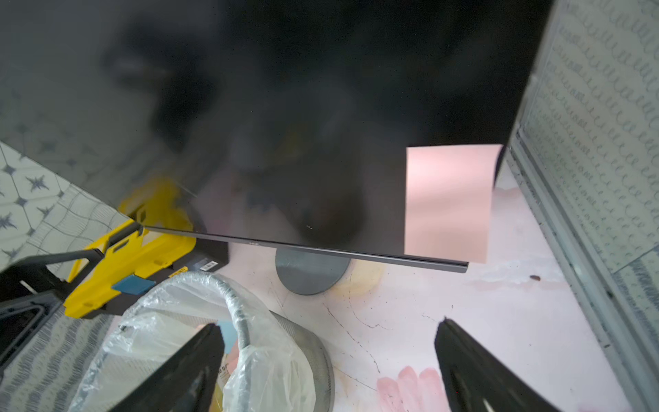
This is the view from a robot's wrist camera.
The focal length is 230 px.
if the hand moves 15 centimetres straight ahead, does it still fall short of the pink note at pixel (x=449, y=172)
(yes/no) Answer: No
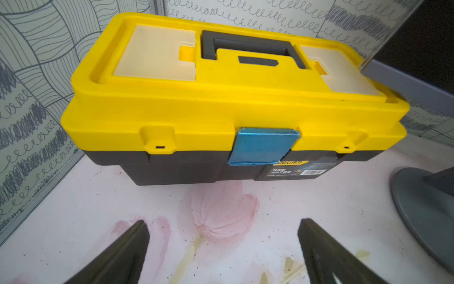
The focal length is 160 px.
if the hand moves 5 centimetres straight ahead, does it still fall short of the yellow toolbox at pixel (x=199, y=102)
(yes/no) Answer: Yes
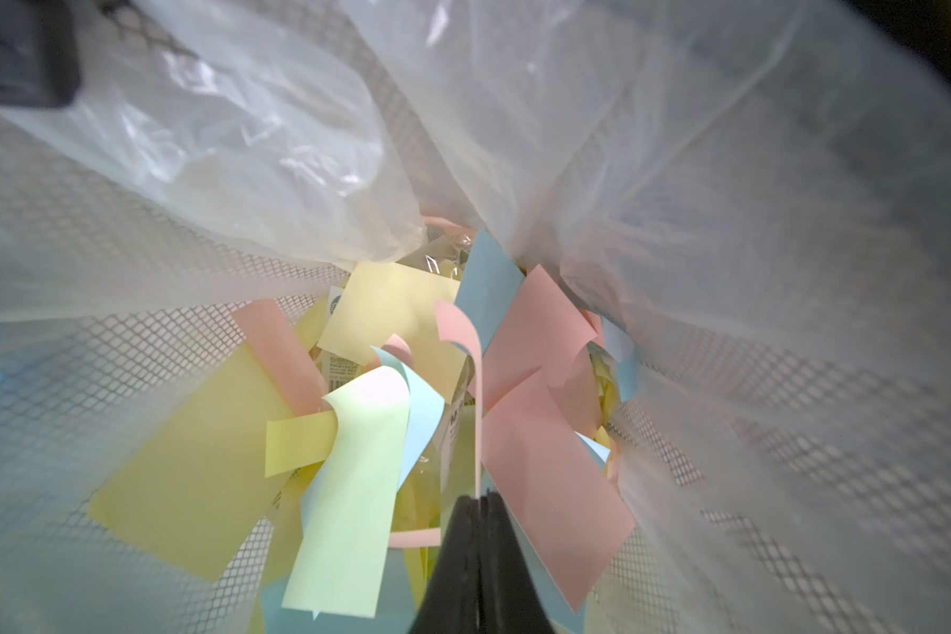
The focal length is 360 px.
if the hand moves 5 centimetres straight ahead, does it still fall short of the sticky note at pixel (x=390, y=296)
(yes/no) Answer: Yes
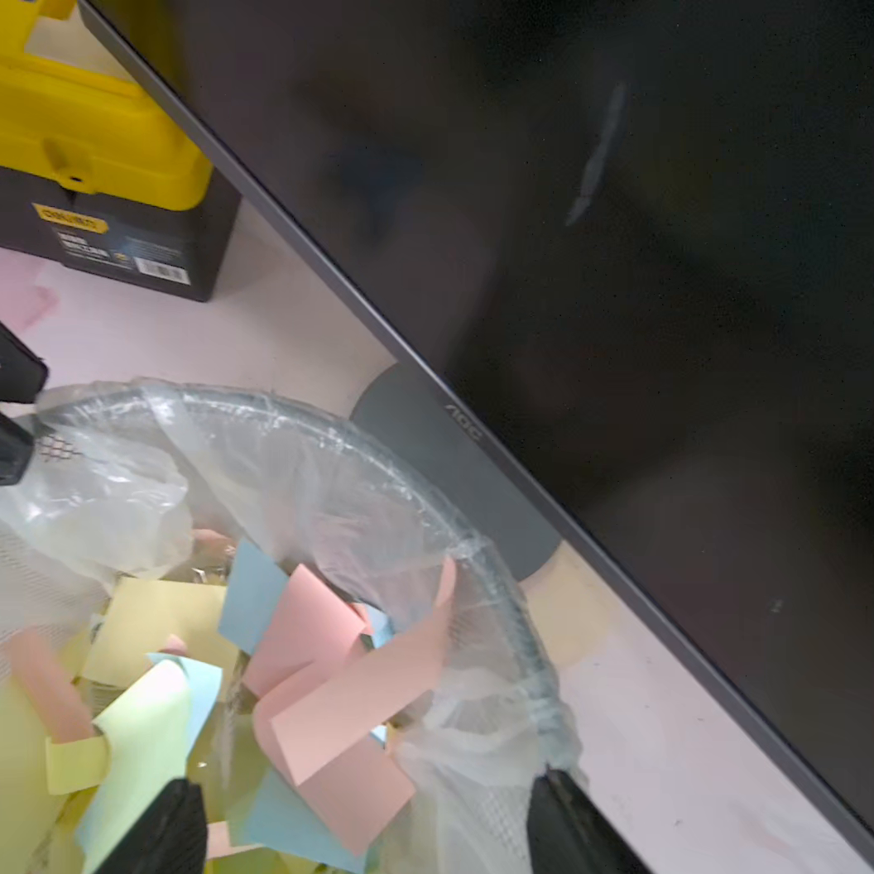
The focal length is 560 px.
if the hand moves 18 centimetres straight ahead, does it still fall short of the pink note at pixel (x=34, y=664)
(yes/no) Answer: No
